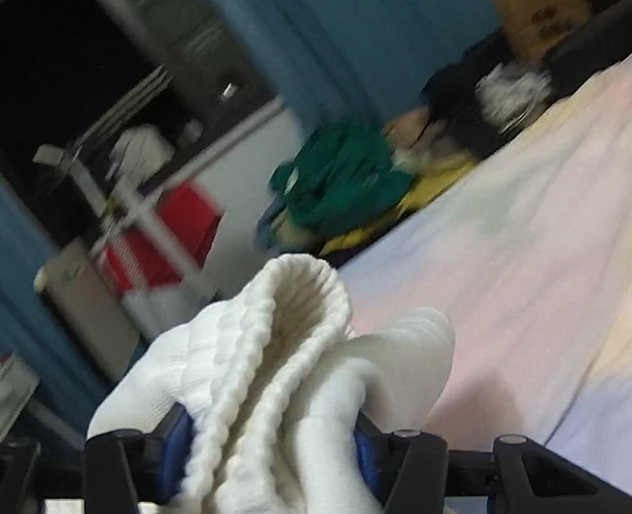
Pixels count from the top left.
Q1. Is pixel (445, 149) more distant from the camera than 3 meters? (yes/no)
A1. no

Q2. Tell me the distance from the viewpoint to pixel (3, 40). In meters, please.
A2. It's roughly 1.750 meters from the lens.

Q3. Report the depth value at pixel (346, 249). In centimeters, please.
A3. The depth is 138.3 centimeters.

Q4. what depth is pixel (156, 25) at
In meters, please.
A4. That's 1.773 meters.

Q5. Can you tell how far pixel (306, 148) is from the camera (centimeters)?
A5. 160.7 centimeters from the camera.

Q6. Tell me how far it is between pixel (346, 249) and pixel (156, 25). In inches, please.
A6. 49.0 inches

